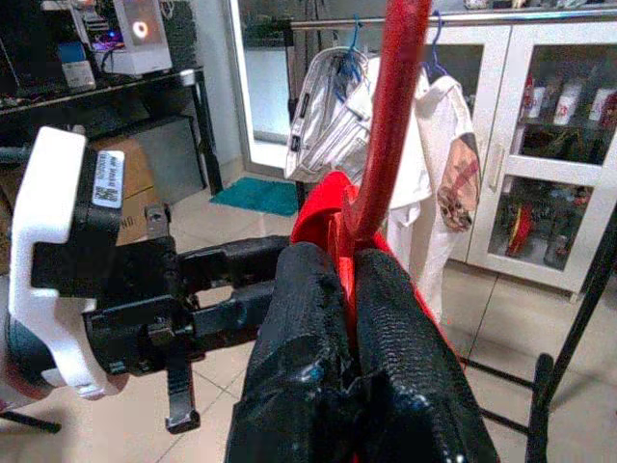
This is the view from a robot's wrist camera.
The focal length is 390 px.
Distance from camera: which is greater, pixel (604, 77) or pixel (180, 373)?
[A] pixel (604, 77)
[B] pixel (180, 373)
A
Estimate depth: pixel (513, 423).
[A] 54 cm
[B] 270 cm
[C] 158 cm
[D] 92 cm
D
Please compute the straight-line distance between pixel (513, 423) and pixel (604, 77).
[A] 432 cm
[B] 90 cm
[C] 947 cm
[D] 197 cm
B
